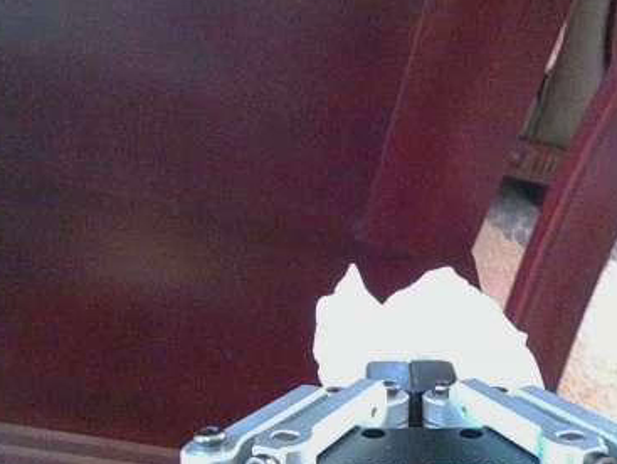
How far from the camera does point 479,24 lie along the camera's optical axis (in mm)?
818

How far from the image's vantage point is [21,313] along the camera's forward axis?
0.771 meters

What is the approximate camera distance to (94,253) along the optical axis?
0.864 m

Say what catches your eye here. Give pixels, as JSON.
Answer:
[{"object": "white scrap", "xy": [424, 321]}]

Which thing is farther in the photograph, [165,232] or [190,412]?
[165,232]

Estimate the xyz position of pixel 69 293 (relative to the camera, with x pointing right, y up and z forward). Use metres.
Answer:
(-0.279, -0.072, 0.805)

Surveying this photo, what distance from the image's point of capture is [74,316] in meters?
0.779

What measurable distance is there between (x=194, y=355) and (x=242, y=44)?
391 millimetres

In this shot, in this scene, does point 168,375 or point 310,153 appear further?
point 310,153

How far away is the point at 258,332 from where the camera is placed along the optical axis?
0.811 meters

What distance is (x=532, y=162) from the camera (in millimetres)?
1230

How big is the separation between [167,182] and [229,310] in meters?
0.224

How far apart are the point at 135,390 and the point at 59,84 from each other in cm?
41.1

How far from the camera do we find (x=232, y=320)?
81.8cm

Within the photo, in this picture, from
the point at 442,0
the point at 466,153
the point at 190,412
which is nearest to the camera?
the point at 190,412

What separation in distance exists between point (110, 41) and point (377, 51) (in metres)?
0.337

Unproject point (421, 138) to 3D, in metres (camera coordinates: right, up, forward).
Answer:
(0.158, 0.130, 0.904)

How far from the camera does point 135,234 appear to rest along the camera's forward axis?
2.960 ft
